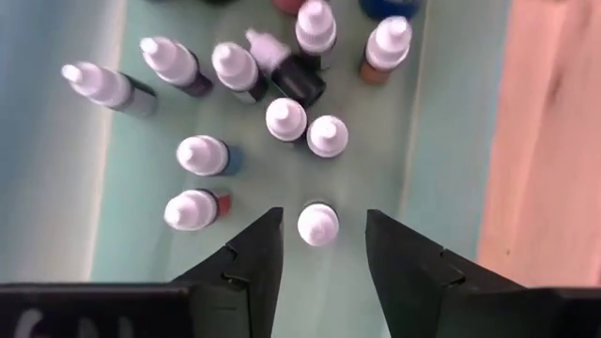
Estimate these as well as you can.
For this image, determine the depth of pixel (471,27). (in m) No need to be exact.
Depth: 0.16 meters.
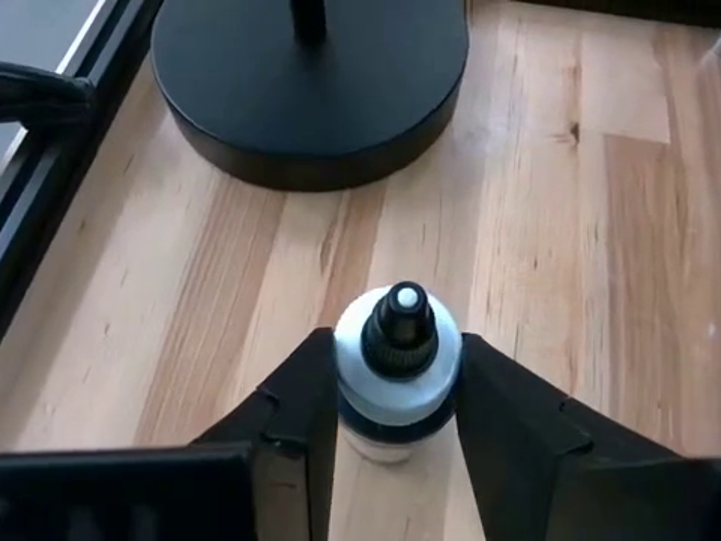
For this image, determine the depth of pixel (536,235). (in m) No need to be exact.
Depth: 0.22 meters.
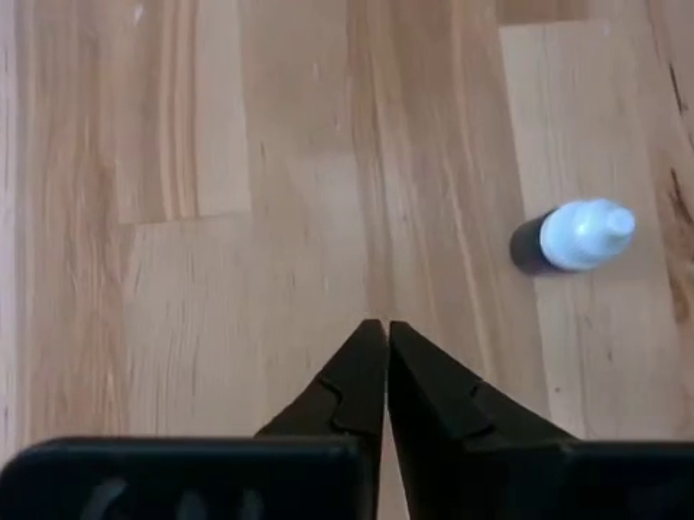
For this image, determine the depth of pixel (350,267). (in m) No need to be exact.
Depth: 0.15 meters.
